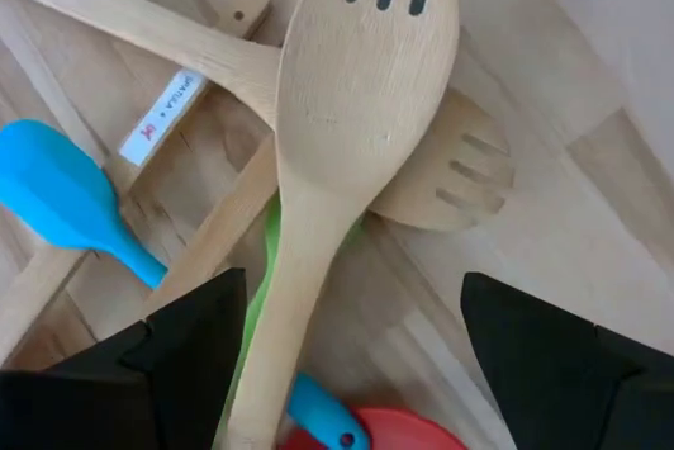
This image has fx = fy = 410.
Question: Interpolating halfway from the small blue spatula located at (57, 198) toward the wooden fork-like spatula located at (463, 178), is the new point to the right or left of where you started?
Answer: right

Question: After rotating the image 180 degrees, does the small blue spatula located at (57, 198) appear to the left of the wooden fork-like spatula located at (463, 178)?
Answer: no

